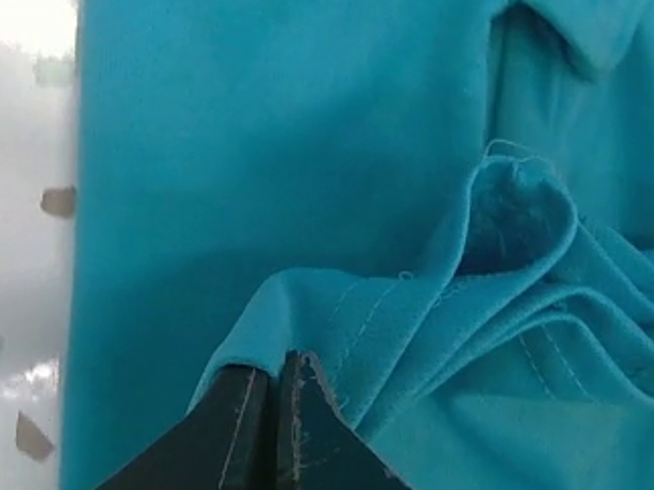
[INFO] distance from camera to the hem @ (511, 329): 16.6 cm
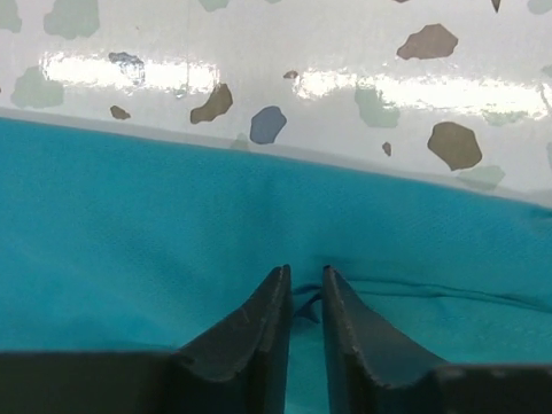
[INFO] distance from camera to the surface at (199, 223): 18.3 cm
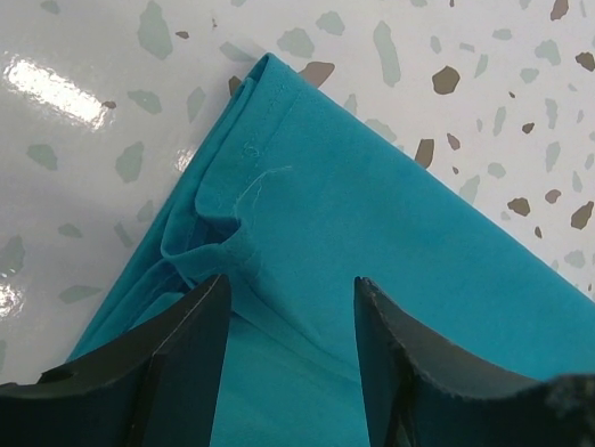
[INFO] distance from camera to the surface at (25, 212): 17.1 cm
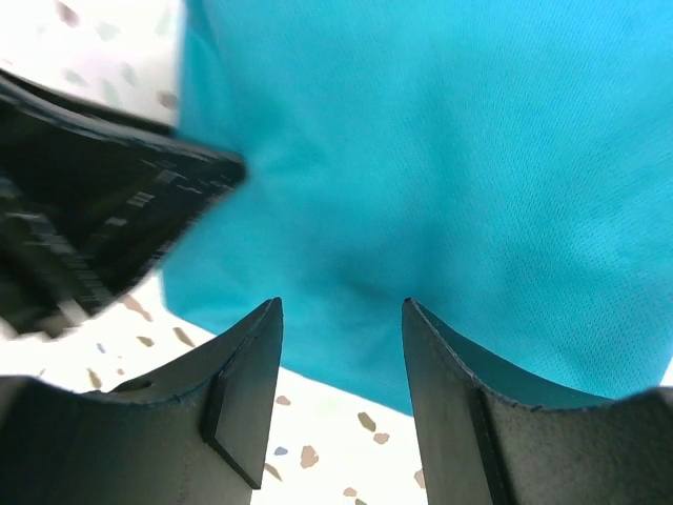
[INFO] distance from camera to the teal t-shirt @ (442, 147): 15.1 cm
